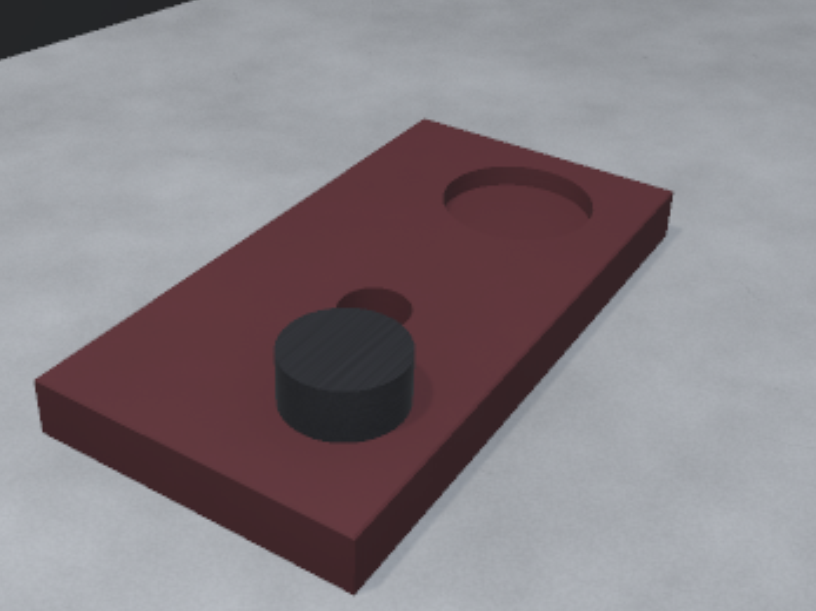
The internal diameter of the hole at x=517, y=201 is 4 cm.
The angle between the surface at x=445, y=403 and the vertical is 90 degrees.
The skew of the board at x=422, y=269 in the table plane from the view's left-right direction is 58 degrees.
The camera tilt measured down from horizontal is 34 degrees.
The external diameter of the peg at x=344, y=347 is 3 cm.
